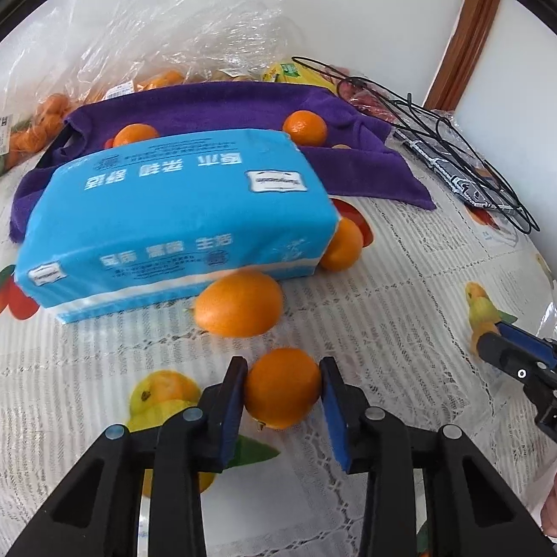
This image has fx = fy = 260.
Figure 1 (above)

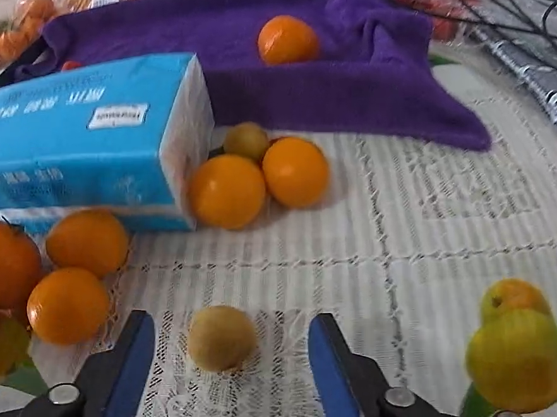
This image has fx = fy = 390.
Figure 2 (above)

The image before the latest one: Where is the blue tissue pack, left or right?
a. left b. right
a. left
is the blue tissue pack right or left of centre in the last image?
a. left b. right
a. left
